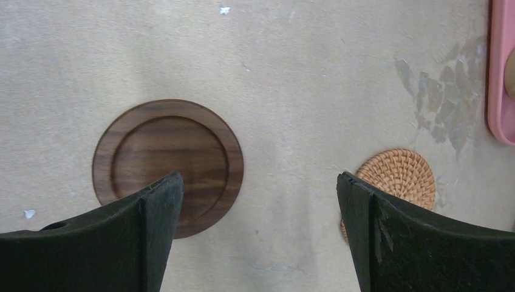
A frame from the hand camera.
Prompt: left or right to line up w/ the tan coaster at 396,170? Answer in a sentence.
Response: Relative to my fingers, the tan coaster at 396,170 is on my right.

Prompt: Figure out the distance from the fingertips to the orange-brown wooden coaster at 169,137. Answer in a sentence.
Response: The gap between the jaw tips and the orange-brown wooden coaster at 169,137 is about 61mm.

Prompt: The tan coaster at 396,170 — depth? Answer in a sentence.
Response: The picture puts the tan coaster at 396,170 at a depth of 223mm.

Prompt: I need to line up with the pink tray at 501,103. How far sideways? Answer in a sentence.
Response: The side-to-side move that centers the gripper on the pink tray is 224mm to the right.

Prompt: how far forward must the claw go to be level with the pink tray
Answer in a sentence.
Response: In the gripper's forward direction, the gap from the tips to the pink tray measures 104mm.

